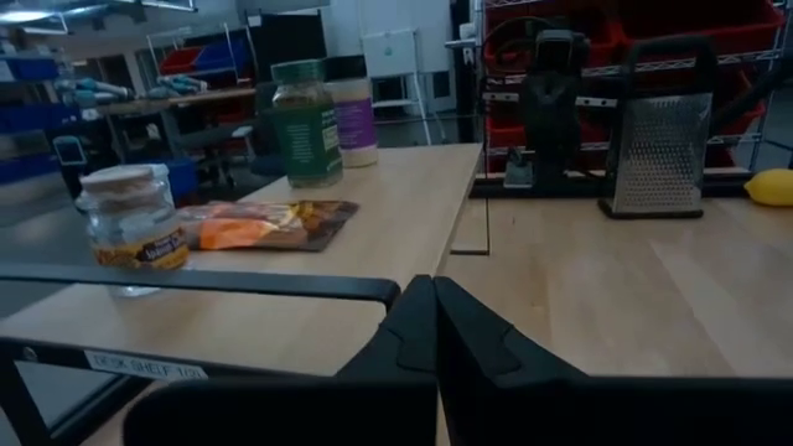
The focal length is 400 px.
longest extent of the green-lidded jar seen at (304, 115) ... 102 mm
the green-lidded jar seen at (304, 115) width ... 51 mm
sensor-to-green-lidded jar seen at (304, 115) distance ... 330 mm
